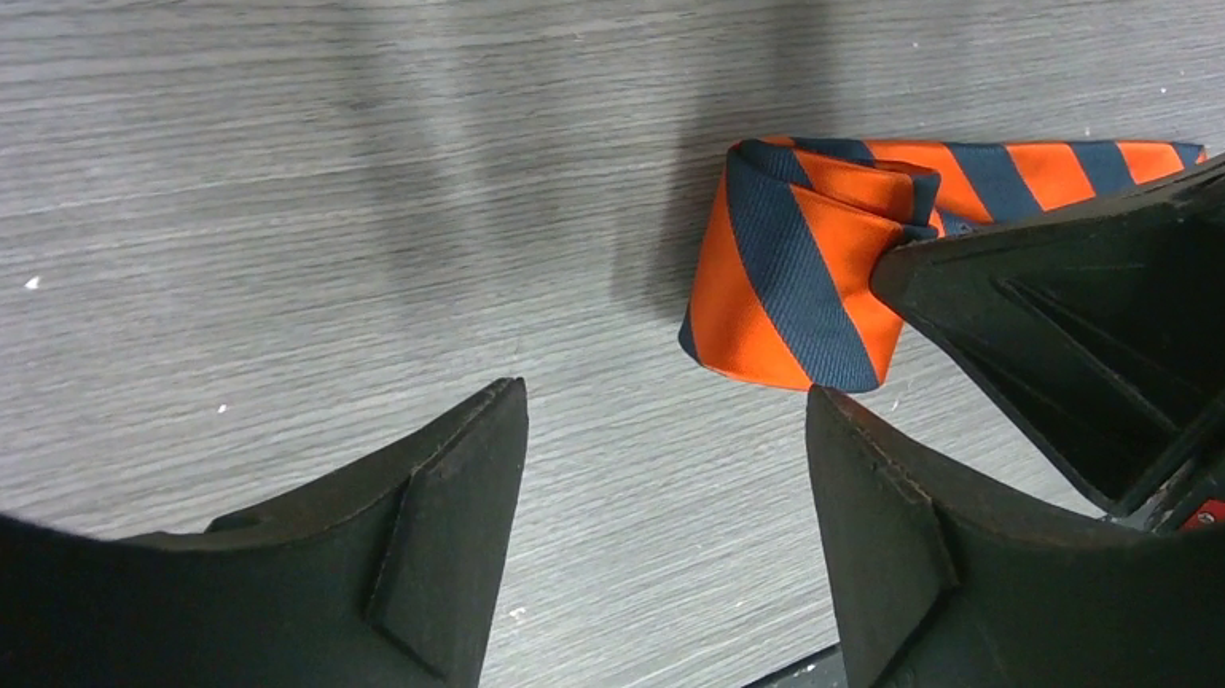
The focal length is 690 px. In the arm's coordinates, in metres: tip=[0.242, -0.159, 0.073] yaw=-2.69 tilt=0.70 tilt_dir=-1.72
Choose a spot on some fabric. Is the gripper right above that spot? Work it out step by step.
Fabric: pixel (822, 201)
Spot straight below the gripper: (577, 313)
Gap right in the picture ≈ 0.054 m
Gap up in the picture ≈ 0.035 m
Picture right, in the arm's axes = (cos(yaw), sin(yaw)) = (cos(-2.69), sin(-2.69)) = (-0.900, -0.436)
Picture up, in the arm's axes = (-sin(yaw), cos(yaw)) = (0.436, -0.900)
Move = gap right × picture right + gap up × picture up = 0.054 × (-0.900, -0.436) + 0.035 × (0.436, -0.900) = (-0.033, -0.055) m
New position = tip + move = (0.242, -0.159) + (-0.033, -0.055) = (0.209, -0.214) m
Distance to move = √((-0.033)² + (-0.055)²) = 0.064 m
Lined up (within 0.02 m)? 0.064 ≥ 0.02, so no
